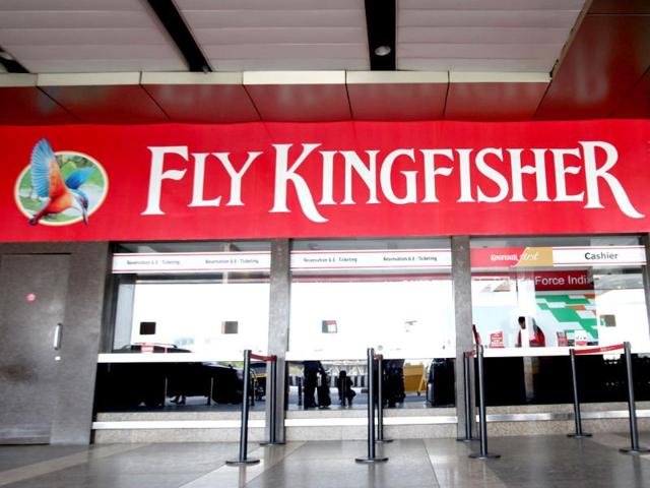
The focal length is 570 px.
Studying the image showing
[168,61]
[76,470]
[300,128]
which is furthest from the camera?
[300,128]

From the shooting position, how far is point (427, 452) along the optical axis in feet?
16.3

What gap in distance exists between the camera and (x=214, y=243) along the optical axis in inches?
261

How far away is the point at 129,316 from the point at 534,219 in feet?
15.4

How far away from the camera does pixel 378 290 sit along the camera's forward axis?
6.49 meters

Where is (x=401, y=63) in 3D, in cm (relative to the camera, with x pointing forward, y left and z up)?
(577, -77, 182)

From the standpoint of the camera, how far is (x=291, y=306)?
6.43m

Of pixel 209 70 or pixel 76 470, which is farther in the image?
pixel 209 70

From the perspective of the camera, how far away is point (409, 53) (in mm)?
5582

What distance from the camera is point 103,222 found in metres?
6.57

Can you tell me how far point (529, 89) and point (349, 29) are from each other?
2.14 m

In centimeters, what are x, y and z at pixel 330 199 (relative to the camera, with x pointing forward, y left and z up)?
(654, -6, 51)

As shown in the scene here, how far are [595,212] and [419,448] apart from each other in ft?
10.9

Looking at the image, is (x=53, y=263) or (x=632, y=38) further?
(x=53, y=263)

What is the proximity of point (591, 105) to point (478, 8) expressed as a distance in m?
2.20

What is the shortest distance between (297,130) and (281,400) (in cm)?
309

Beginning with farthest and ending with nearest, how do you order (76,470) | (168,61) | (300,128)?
(300,128)
(168,61)
(76,470)

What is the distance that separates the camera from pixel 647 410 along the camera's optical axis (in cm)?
609

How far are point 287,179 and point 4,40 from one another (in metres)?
3.10

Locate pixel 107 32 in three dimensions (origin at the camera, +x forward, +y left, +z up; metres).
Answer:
(5.27, 2.01, 1.95)

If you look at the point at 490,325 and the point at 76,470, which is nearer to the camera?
the point at 76,470

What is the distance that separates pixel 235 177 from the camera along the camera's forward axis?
262 inches

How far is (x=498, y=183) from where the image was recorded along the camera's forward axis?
21.4ft
